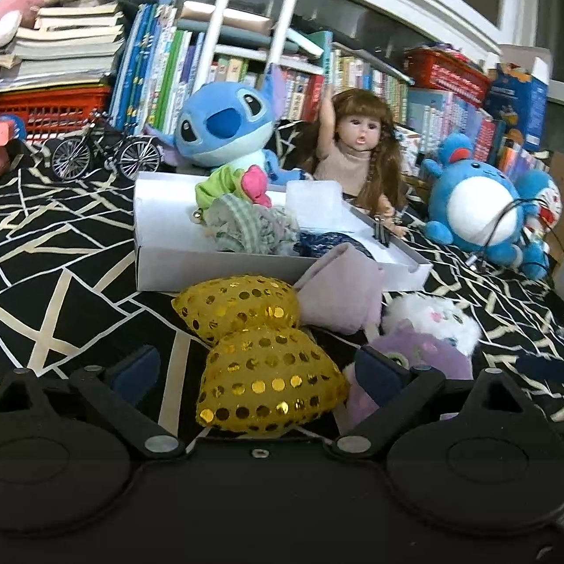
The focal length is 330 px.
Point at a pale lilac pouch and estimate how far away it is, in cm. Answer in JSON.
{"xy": [340, 291], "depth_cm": 21.7}
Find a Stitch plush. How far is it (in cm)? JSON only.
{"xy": [222, 124], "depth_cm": 40.8}
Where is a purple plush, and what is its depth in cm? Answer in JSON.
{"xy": [424, 353], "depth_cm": 16.5}
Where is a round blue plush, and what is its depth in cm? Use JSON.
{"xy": [476, 203], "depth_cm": 49.2}
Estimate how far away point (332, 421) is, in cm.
16.2
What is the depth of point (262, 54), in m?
0.479
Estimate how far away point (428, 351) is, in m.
0.165
